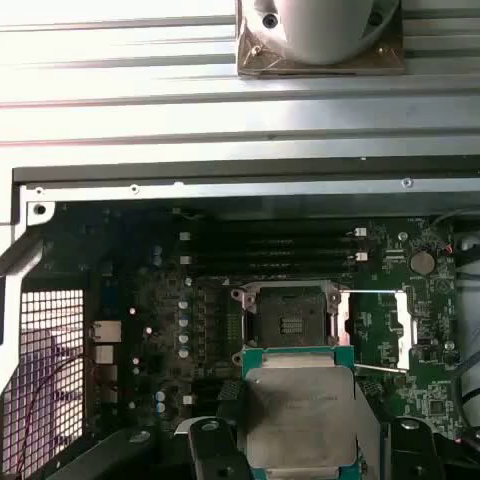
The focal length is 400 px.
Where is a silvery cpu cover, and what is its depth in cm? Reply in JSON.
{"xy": [288, 37], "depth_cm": 34.8}
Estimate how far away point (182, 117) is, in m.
0.38
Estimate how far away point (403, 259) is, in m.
0.34
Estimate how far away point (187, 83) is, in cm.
37.8
